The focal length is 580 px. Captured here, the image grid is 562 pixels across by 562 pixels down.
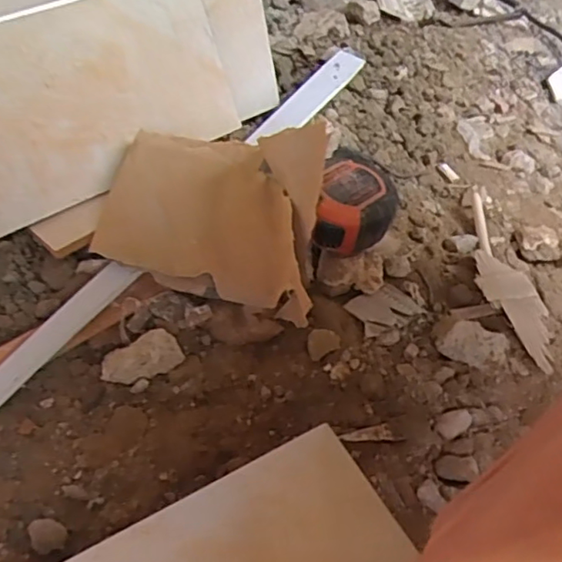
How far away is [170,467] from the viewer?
365 mm

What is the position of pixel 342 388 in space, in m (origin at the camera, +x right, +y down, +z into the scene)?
(0.044, 0.077, 0.414)

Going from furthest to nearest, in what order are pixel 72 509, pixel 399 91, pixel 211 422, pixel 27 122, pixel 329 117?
pixel 399 91
pixel 329 117
pixel 27 122
pixel 211 422
pixel 72 509

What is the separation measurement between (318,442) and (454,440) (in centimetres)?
14.0

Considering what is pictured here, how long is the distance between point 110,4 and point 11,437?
343 mm

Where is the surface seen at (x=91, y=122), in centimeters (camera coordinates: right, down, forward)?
(-15.7, -13.1, 48.0)

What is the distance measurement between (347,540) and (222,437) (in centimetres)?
14.0

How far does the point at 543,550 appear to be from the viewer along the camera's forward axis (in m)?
0.162

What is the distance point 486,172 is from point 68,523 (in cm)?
48.9

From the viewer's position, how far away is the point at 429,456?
0.388m

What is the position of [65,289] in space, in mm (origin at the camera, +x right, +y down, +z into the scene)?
(-169, 6, 456)

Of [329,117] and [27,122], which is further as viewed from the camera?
[329,117]

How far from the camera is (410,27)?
78.9 cm

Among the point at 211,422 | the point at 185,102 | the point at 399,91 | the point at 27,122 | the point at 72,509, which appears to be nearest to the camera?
the point at 72,509

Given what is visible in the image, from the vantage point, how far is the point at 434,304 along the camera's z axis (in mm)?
476

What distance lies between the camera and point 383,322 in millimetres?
445

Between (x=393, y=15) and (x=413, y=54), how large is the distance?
0.354 feet

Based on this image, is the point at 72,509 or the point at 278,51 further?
the point at 278,51

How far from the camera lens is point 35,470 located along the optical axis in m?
0.365

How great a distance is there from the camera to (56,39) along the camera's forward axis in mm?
452

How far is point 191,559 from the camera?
258 millimetres

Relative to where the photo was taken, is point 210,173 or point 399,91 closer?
point 210,173

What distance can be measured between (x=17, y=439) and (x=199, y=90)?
337 mm
